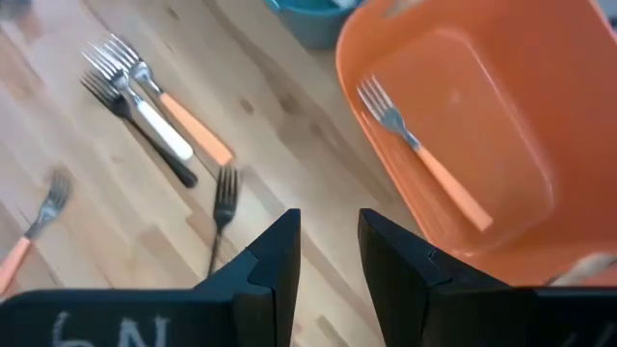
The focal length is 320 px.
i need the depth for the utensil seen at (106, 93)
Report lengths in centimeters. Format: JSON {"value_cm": 37.2}
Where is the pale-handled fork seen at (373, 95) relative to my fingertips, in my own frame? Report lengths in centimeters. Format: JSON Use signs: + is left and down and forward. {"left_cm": -6.2, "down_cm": -1.3, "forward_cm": 26.0}
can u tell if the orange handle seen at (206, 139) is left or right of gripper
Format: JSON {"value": "left"}
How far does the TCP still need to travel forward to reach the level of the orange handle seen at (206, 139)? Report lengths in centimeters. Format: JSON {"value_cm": 25.8}
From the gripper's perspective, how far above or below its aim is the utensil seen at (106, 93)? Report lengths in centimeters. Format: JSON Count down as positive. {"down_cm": -1.4}
